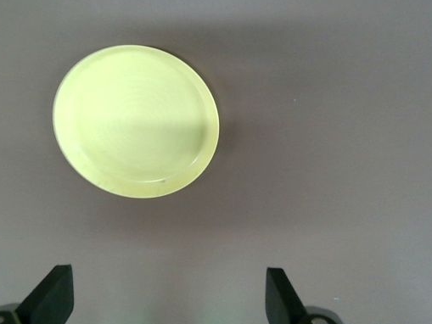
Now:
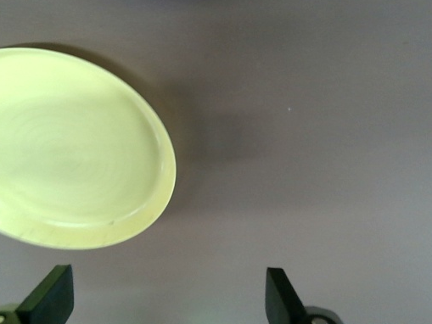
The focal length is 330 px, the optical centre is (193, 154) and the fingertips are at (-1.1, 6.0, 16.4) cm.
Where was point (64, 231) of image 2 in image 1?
[128, 185]
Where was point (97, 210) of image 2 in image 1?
[154, 170]
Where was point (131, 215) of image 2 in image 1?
[180, 173]
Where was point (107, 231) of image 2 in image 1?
[160, 186]
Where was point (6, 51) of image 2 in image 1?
[127, 47]
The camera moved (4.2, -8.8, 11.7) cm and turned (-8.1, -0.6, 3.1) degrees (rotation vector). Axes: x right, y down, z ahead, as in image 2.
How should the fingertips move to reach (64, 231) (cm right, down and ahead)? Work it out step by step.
Match in image 1: (128, 185)
Lens distortion: small
Without the rotation = (128, 185) rotated by (8.1, 0.6, -3.1) degrees = (132, 142)
Parallax in y = 142 - 231 = -89 px
Pixels from centre = 142 - 154 = -12 px
Depth = (focal length * move down - pixels from centre * move ahead) / parallax = (330 * (-8.8) - (-12) * 11.7) / (-89) = (-2904 - (-140.4)) / (-89) = -2763.6 / (-89) = 31.1 cm
Right of the camera: about -12.3 cm
Down from the camera: about 7.3 cm
From the fingertips = (right, down, depth) - fingertips = (-12.3, 7.3, 31.1) - (-1.1, 6.0, 16.4) = (-11.2, 1.3, 14.7) cm
Would closing now pinch that exact spot? no
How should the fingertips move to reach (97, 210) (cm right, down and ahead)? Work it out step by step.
Match in image 1: (154, 170)
Lens distortion: small
Without the rotation = (154, 170) rotated by (8.1, 0.6, -3.1) degrees = (157, 125)
Parallax in y = 125 - 210 = -85 px
Pixels from centre = 125 - 154 = -29 px
Depth = (focal length * move down - pixels from centre * move ahead) / parallax = (330 * (-8.8) - (-29) * 11.7) / (-85) = (-2904 - (-339.3)) / (-85) = -2564.7 / (-85) = 30.2 cm
Right of the camera = (x - centre x) * depth / focal length = (97 - 193) * 30.2 / 330 = -8.8 cm
Down from the camera = (y - centre y) * depth / focal length = (210 - 154) * 30.2 / 330 = 5.1 cm
From the fingertips = (right, down, depth) - fingertips = (-8.8, 5.1, 30.2) - (-1.1, 6.0, 16.4) = (-7.7, -0.9, 13.8) cm
Would closing now pinch that exact spot? no
